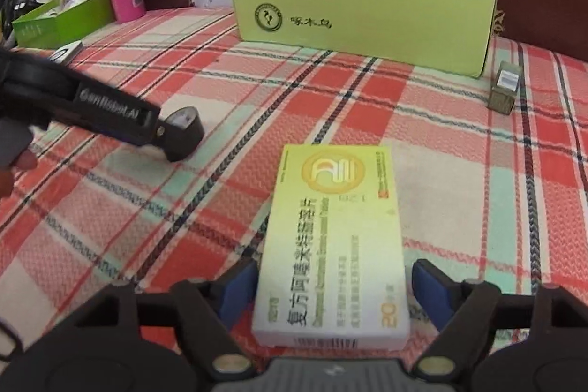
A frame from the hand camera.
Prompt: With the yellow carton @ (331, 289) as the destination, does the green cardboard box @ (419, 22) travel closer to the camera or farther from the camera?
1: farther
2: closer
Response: 2: closer

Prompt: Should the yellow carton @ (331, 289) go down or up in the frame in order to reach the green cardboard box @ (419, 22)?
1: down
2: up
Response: 2: up

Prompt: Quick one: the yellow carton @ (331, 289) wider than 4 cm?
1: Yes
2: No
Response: 1: Yes

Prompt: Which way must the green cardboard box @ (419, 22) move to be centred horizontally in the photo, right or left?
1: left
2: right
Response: 1: left

